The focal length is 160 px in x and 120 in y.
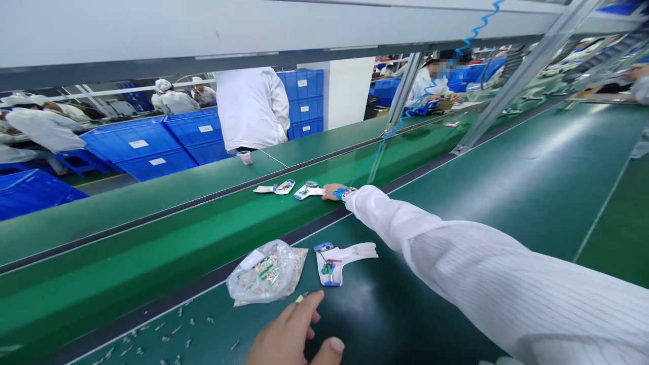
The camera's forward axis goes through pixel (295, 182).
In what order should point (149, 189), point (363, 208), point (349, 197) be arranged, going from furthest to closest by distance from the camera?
1. point (149, 189)
2. point (349, 197)
3. point (363, 208)

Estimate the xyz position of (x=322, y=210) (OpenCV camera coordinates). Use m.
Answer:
(0.083, 0.114, 0.497)

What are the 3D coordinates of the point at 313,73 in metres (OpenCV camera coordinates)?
(0.172, -1.423, 1.575)

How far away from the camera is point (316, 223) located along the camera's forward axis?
0.449 meters

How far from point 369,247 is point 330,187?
0.249 meters

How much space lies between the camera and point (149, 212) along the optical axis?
22.00 inches

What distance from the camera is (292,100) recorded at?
1651 millimetres

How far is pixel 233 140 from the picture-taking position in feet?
3.568

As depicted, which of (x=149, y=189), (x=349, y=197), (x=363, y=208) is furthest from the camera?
(x=149, y=189)

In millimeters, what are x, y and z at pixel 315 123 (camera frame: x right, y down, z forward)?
(238, -987, 2013)

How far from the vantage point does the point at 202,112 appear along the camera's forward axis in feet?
5.388

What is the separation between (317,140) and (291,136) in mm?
793

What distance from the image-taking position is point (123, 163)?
1.424 meters

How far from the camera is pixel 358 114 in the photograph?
235.8 cm

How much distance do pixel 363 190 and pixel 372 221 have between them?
0.107 meters

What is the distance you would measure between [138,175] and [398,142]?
2812 mm

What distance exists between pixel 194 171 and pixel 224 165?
6.79 inches

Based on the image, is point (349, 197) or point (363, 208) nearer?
point (363, 208)

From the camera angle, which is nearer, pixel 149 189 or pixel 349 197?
pixel 349 197

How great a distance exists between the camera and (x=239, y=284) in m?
0.314

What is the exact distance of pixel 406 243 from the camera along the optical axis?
22.8 centimetres

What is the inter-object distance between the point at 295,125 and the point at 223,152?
2.992 ft
